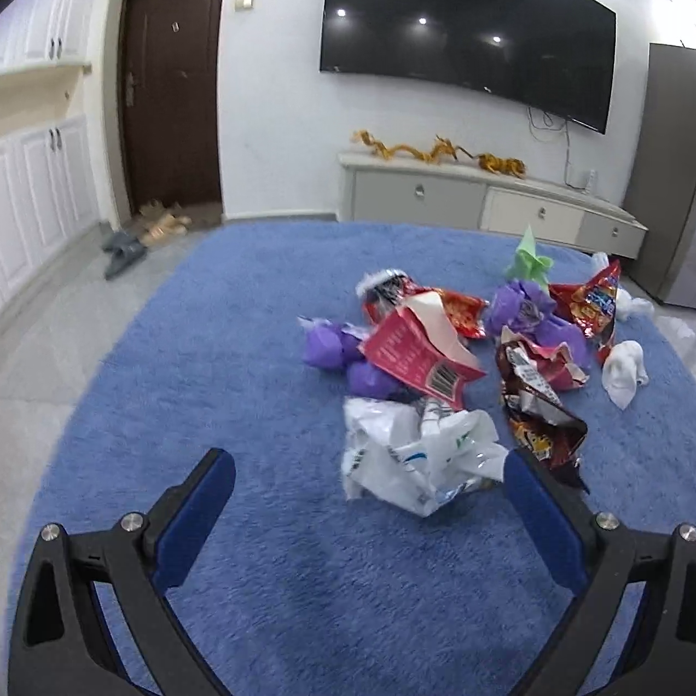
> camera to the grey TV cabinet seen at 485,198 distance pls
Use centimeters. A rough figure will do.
133 cm.
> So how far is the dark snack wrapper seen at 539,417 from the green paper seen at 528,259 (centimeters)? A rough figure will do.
18 cm.
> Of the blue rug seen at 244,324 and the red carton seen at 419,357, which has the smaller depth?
The red carton.
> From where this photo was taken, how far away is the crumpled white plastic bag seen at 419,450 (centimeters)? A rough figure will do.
14 cm.
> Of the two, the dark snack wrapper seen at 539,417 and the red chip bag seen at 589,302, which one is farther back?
The red chip bag.
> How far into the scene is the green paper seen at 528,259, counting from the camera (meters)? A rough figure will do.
0.28 m.
